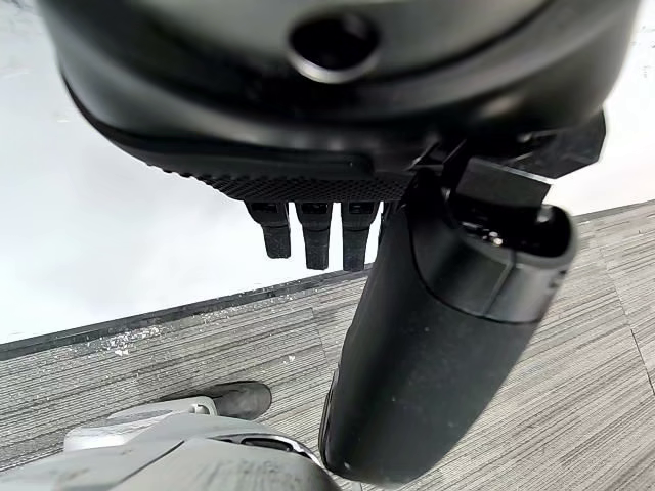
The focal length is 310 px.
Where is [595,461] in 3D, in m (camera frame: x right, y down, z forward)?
(0.610, 0.489, 0.738)

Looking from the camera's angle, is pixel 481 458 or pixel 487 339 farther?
pixel 481 458

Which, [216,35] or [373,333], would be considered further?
[373,333]

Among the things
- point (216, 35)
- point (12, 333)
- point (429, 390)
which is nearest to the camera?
point (216, 35)

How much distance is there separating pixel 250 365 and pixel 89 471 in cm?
42.2

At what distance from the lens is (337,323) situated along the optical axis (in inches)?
23.56

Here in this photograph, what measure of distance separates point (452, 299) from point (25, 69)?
45.9cm

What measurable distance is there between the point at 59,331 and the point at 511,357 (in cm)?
61.9

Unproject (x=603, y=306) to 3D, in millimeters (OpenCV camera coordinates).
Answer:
(738, 135, 874)

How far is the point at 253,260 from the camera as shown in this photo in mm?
533

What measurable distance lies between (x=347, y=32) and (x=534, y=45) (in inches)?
1.10

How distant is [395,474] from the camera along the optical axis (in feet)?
0.28

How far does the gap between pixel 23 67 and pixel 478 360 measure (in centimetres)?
46.7

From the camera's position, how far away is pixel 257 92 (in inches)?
2.20

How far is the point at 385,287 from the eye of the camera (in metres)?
0.07

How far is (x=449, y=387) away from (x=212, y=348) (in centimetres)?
53.1

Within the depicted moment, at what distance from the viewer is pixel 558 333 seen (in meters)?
0.78

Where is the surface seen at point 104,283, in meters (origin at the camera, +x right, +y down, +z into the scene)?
(-0.349, 0.037, 0.458)

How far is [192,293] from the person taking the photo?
1.706ft

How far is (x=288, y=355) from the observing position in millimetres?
559

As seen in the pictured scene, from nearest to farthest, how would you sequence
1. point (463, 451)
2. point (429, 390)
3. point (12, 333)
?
point (429, 390)
point (12, 333)
point (463, 451)

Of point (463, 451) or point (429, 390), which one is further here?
point (463, 451)

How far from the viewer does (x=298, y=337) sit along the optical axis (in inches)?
22.47
